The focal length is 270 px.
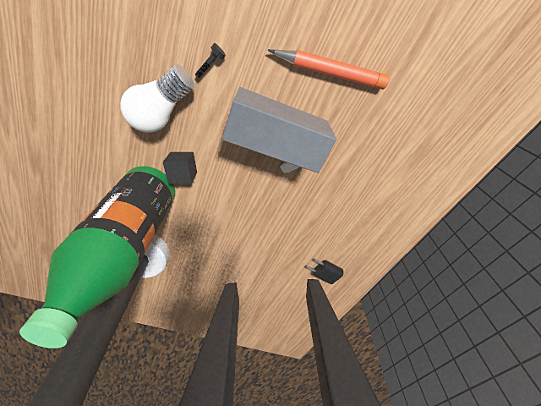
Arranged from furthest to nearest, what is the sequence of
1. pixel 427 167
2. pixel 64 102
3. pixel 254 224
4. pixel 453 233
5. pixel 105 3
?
1. pixel 453 233
2. pixel 254 224
3. pixel 427 167
4. pixel 64 102
5. pixel 105 3

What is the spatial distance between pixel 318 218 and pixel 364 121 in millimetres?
143

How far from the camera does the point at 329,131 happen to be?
0.868 ft

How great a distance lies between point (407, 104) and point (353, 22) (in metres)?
0.10

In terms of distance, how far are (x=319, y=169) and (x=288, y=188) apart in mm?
85

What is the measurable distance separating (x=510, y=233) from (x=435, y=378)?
328 millimetres

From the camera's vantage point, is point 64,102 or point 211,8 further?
point 64,102

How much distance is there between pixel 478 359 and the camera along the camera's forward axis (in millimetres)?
495

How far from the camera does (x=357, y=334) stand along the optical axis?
189.3 cm

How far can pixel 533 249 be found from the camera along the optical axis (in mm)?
470

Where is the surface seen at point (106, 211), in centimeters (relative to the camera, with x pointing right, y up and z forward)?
(-15.6, -0.8, 25.5)

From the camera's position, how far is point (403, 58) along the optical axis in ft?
0.87

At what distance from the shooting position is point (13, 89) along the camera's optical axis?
0.929 ft

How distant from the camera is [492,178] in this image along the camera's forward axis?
0.58 m

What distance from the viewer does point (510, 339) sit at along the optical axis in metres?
0.46

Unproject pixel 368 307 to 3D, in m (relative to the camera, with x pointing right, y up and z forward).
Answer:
(0.298, -0.316, 0.812)

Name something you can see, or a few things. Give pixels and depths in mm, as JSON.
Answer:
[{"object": "block", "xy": [278, 130], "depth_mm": 248}, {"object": "bulb", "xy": [155, 100], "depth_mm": 252}, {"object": "marker", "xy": [334, 68], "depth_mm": 257}, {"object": "charger", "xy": [327, 271], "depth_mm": 416}, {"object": "cube", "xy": [180, 167], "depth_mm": 303}, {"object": "bolt", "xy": [210, 59], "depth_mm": 257}]

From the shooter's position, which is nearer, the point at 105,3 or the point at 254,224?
the point at 105,3
